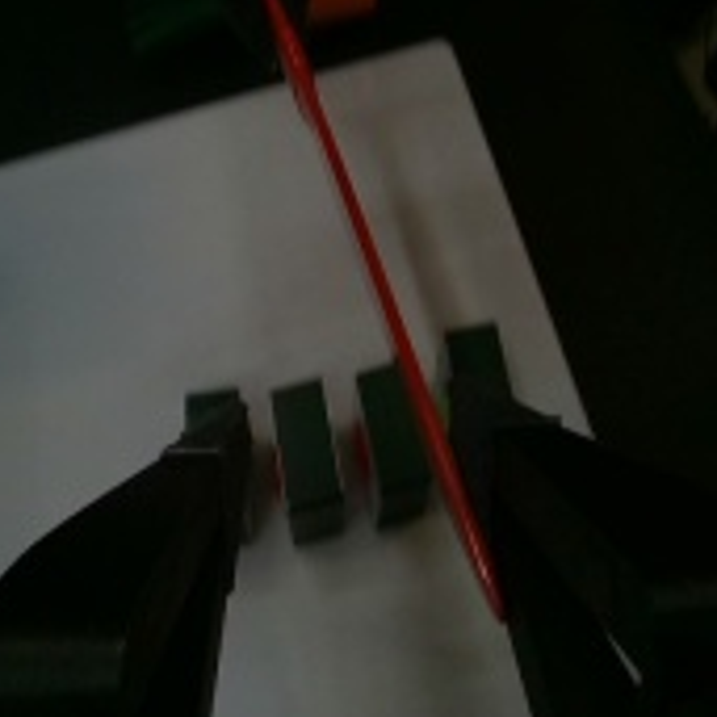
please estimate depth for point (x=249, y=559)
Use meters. Approximately 0.243 meters
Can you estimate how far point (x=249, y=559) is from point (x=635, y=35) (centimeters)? Approximately 27.0 centimeters
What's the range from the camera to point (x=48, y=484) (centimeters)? Approximately 25.0 centimeters
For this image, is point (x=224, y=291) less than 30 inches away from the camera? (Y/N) Y
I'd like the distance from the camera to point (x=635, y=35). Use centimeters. Approximately 33.0 centimeters
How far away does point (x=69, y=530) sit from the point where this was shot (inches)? Approximately 3.4 inches
